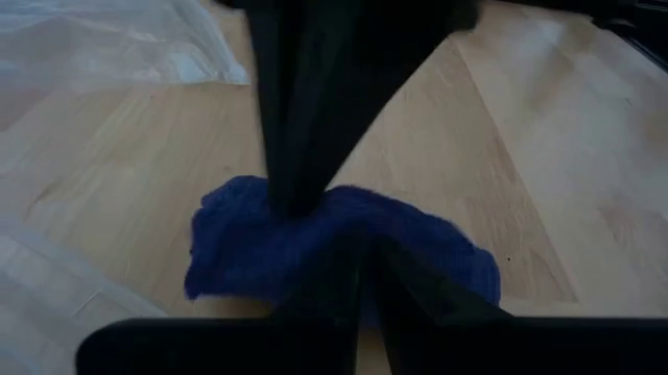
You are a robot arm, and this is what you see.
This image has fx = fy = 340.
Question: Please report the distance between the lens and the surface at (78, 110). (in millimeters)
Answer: That's 201 mm.

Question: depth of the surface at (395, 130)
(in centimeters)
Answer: Close to 23.2 cm.

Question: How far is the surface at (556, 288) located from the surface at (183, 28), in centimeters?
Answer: Roughly 33.2 cm.

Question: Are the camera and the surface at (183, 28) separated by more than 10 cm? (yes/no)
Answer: Yes.

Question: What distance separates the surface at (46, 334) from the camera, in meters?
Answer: About 0.119 m from the camera.

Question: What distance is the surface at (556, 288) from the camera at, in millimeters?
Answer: Estimated at 162 mm.

